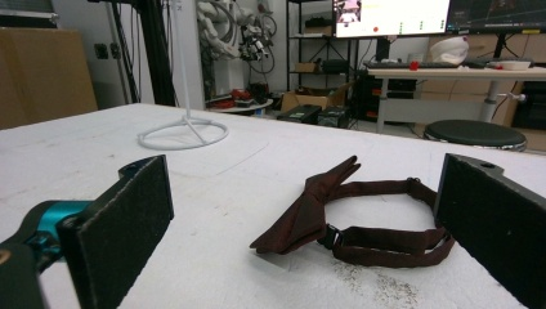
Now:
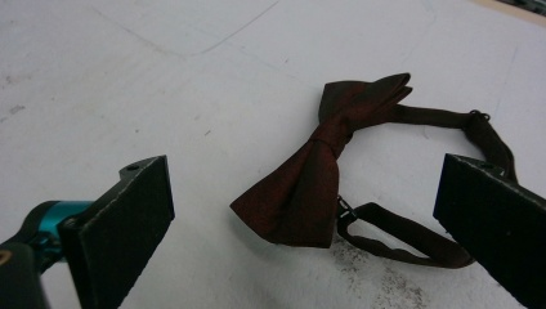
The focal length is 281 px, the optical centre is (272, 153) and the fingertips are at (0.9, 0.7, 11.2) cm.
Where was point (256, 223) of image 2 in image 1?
[272, 246]
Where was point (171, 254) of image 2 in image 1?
[206, 284]
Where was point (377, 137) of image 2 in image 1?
[350, 204]
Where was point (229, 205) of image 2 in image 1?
[249, 246]
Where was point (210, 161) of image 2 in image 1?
[230, 228]
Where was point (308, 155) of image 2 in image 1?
[301, 202]
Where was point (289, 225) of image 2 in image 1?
[295, 238]
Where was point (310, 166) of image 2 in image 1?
[304, 206]
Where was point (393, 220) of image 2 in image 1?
[373, 235]
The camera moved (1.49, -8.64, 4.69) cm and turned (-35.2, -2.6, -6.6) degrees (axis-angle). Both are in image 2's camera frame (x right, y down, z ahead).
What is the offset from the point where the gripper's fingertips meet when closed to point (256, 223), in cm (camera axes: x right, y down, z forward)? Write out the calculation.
Match in image 1: (272, 246)
Lens distortion: small
Corrected for the turn = (272, 246) rotated by (35.2, 2.6, 6.6) degrees = (285, 68)
Parallax in y = 68 - 223 = -155 px
Pixels from centre = 68 - 153 = -85 px
Depth = (focal length × move down - pixels from centre × move ahead) / parallax = (281 × (-8.64) - (-85) × 4.69) / (-155) = (-2427.84 - (-398.65)) / (-155) = -2029.19 / (-155) = 13.1 cm
Right of the camera = (x - centre x) × depth / focal length = (256 - 272) × 13.1 / 281 = -0.7 cm
Down from the camera = (y - centre y) × depth / focal length = (223 - 153) × 13.1 / 281 = 3.3 cm
Offset = (right, down, depth) - fingertips = (-0.7, 3.3, 13.1) - (0.9, 0.7, 11.2) = (-1.6, 2.6, 1.9) cm
Would the fingertips close on that exact spot? no
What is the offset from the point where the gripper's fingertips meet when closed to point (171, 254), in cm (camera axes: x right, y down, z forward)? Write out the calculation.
Match in image 1: (206, 284)
Lens distortion: small
Corrected for the turn = (206, 284) rotated by (35.2, 2.6, 6.6) degrees = (220, 95)
Parallax in y = 95 - 254 = -159 px
Pixels from centre = 95 - 153 = -58 px
Depth = (focal length × move down - pixels from centre × move ahead) / parallax = (281 × (-8.64) - (-58) × 4.69) / (-159) = (-2427.84 - (-272.02)) / (-159) = -2155.82 / (-159) = 13.6 cm
Right of the camera = (x - centre x) × depth / focal length = (171 - 272) × 13.6 / 281 = -4.9 cm
Down from the camera = (y - centre y) × depth / focal length = (254 - 153) × 13.6 / 281 = 4.9 cm
Offset = (right, down, depth) - fingertips = (-4.9, 4.9, 13.6) - (0.9, 0.7, 11.2) = (-5.8, 4.2, 2.4) cm
Would the fingertips close on that exact spot? no
